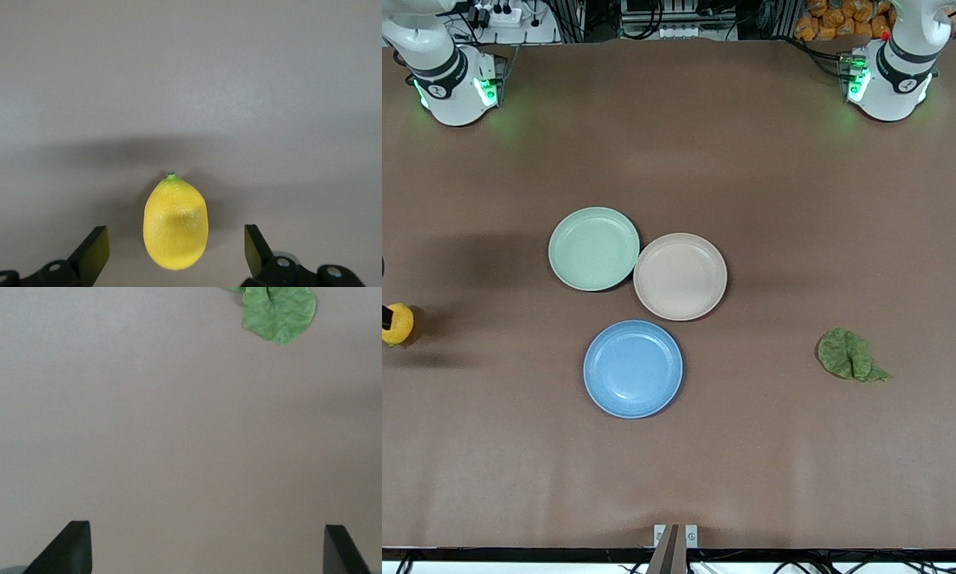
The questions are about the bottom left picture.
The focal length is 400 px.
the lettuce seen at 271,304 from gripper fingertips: 448 mm
